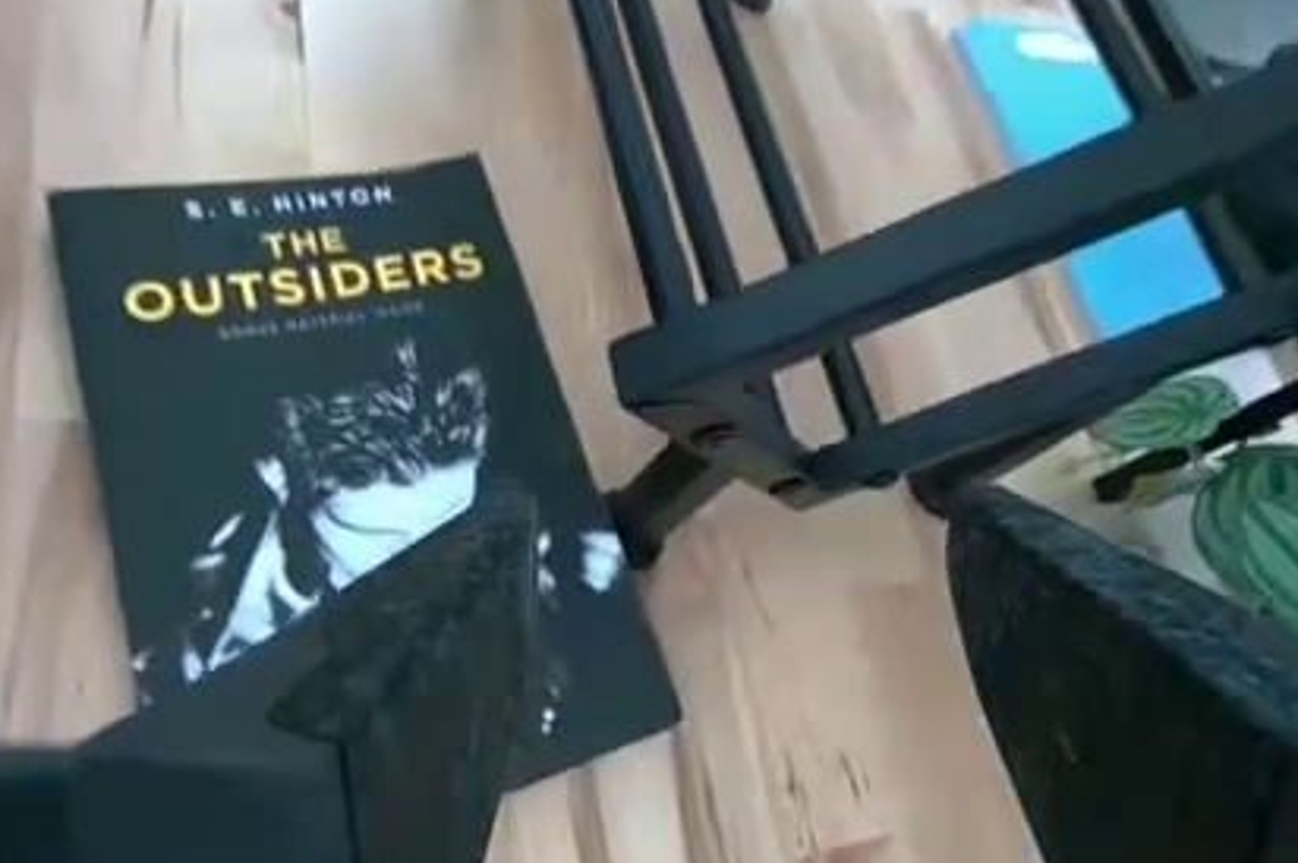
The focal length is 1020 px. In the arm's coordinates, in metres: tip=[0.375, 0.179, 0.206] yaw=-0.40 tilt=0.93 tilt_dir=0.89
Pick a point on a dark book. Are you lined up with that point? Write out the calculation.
Dark book: pixel (341, 433)
Where the gripper would land if lowered straight down: (434, 774)
Error right in the picture ~ -0.042 m
Error up in the picture ~ 0.093 m
Picture right, in the arm's axes = (cos(yaw), sin(yaw)) = (cos(-0.40), sin(-0.40)) = (0.921, -0.389)
Picture up, in the arm's axes = (-sin(yaw), cos(yaw)) = (0.389, 0.921)
Move = error right * picture right + error up * picture up = -0.042 * (0.921, -0.389) + 0.093 * (0.389, 0.921) = (-0.003, 0.102) m
Target = tip + move = (0.375, 0.179) + (-0.003, 0.102) = (0.372, 0.281) m
Length of the move = sqrt((-0.003)**2 + 0.102**2) = 0.102 m
Lined up (within 0.02 m)? 0.102 >= 0.02, so no
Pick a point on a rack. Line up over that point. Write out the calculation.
Rack: pixel (924, 291)
Where the gripper would land if lowered straight down: (434, 774)
Error right in the picture ~ 0.066 m
Error up in the picture ~ 0.078 m
Picture right, in the arm's axes = (cos(yaw), sin(yaw)) = (cos(-0.40), sin(-0.40)) = (0.921, -0.389)
Picture up, in the arm's axes = (-sin(yaw), cos(yaw)) = (0.389, 0.921)
Move = error right * picture right + error up * picture up = 0.066 * (0.921, -0.389) + 0.078 * (0.389, 0.921) = (0.091, 0.046) m
Target = tip + move = (0.375, 0.179) + (0.091, 0.046) = (0.466, 0.225) m
Length of the move = sqrt(0.091**2 + 0.046**2) = 0.102 m
Lined up before the move (within 0.02 m)? 0.102 >= 0.02, so no
